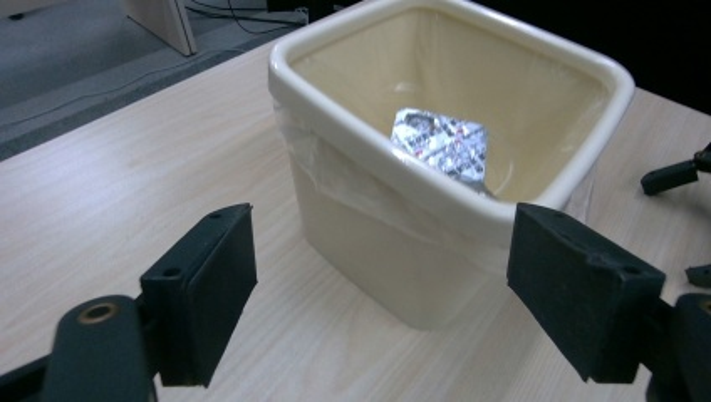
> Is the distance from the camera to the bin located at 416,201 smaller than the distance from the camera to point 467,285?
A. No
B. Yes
B.
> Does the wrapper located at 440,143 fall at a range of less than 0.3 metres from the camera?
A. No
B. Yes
B.
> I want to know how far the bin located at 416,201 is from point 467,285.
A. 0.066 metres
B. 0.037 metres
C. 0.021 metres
A.
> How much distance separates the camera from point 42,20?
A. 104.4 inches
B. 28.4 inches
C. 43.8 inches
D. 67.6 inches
D.
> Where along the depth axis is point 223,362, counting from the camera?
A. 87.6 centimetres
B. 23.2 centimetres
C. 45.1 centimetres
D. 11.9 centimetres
B.
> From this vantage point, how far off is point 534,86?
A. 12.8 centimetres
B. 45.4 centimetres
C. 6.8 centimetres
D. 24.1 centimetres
D.
